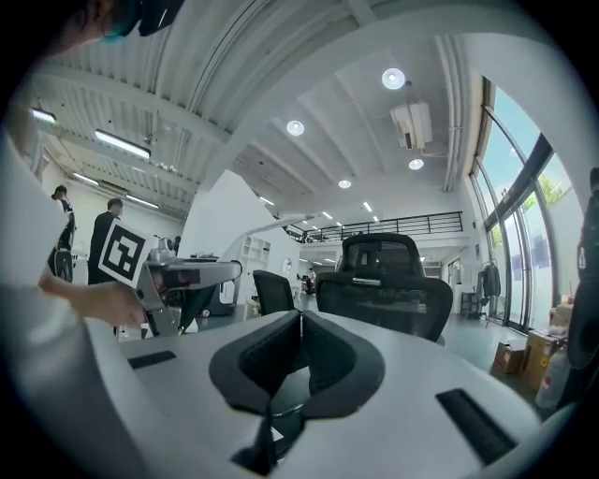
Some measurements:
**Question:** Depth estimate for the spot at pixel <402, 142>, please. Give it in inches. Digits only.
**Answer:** 128.3

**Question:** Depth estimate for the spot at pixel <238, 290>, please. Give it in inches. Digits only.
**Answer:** 123.9

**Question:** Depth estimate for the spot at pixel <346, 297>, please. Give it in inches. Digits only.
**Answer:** 19.9

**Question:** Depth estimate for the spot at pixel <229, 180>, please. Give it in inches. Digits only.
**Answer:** 132.1

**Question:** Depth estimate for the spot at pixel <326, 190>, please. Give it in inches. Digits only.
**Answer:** 259.5

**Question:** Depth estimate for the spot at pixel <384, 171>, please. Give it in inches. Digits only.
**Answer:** 203.5

